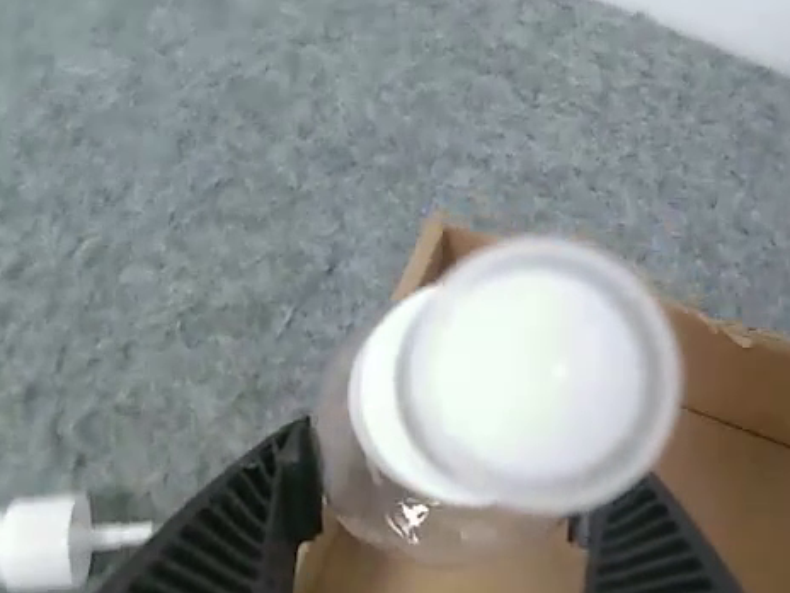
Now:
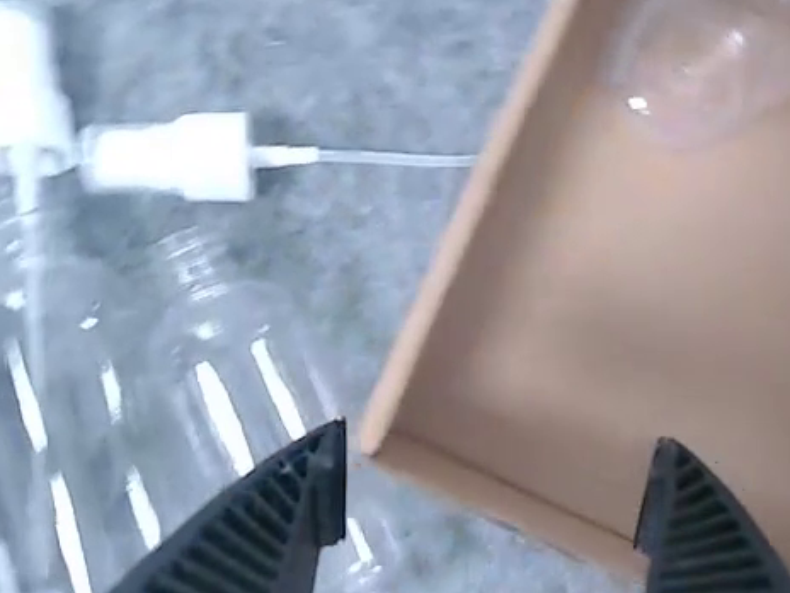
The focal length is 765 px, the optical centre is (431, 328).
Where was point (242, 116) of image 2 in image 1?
[78, 495]
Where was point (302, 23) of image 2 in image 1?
[151, 401]
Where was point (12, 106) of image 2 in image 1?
out of view
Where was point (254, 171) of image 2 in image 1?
[90, 556]
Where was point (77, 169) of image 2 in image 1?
out of view
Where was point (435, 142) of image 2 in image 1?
hidden
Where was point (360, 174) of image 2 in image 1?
hidden
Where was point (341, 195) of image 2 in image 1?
hidden
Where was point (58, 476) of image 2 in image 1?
out of view
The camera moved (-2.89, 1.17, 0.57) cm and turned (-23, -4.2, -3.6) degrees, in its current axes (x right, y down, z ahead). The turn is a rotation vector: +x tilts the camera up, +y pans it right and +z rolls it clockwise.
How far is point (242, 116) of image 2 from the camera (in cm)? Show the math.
In image 1: (78, 495)
Lens distortion: small
Without the rotation = (78, 495) rotated by (23, 4.2, 3.6) degrees = (145, 163)
Parallax in x = 145 − 242 = -97 px
Pixels from centre = 145 − 431 = -286 px
Depth = (focal length × move right − pixels from centre × move ahead) ÷ parallax = (765 × (-2.89) − (-286) × 0.57) ÷ (-97) = (-2210.85 − (-163.02)) ÷ (-97) = -2047.83 ÷ (-97) = 21.1 cm
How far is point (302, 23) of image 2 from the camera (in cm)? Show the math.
In image 1: (151, 401)
Lens distortion: small
Without the rotation = (151, 401) rotated by (23, 4.2, 3.6) degrees = (208, 71)
Parallax in x = 208 − 302 = -94 px
Pixels from centre = 208 − 431 = -223 px
Depth = (focal length × move right − pixels from centre × move ahead) ÷ parallax = (765 × (-2.89) − (-223) × 0.57) ÷ (-94) = (-2210.85 − (-127.11)) ÷ (-94) = -2083.74 ÷ (-94) = 22.2 cm
